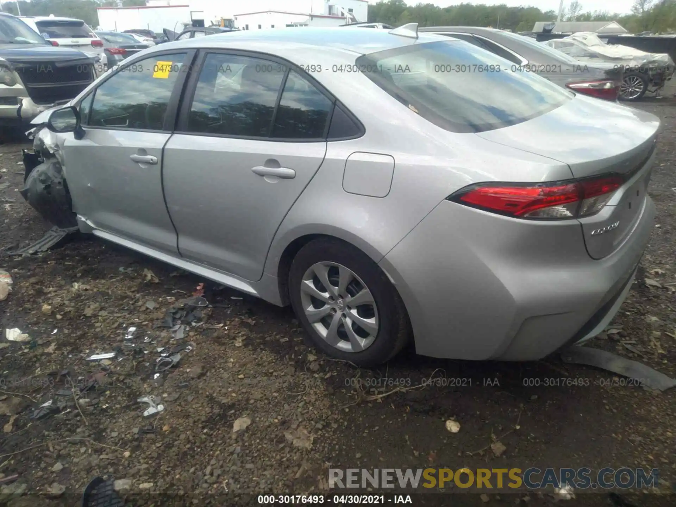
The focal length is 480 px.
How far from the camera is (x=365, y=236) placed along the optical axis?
218cm

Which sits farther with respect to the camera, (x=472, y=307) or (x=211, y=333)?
(x=211, y=333)

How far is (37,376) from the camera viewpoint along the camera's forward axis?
2689mm

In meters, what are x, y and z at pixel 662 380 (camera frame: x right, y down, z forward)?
(1.62, 0.63, 2.42)

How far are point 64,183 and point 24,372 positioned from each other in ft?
5.94

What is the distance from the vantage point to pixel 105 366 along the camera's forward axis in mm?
2754

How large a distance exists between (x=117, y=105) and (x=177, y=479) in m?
2.55

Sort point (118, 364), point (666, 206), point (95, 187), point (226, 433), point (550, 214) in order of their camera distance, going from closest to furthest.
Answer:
point (550, 214) → point (226, 433) → point (118, 364) → point (95, 187) → point (666, 206)

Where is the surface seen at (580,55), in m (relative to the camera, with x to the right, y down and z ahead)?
(6.14, -5.01, 12.24)

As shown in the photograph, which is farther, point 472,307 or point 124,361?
point 124,361

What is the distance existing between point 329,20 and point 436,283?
35575 millimetres

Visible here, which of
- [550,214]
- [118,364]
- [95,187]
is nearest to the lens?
[550,214]

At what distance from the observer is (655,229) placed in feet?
13.6

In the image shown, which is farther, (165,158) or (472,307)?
(165,158)

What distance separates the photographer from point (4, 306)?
11.1ft

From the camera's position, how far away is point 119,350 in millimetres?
2891

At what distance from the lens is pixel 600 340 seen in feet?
9.13

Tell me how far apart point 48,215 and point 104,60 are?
10404 millimetres

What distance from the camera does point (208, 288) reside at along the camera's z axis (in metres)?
3.52

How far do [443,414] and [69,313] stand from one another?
8.34 ft

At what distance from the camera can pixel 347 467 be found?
2.09 m

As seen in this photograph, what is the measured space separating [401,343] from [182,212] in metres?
1.60

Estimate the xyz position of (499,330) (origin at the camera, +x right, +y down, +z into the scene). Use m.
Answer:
(0.68, 0.33, 2.04)
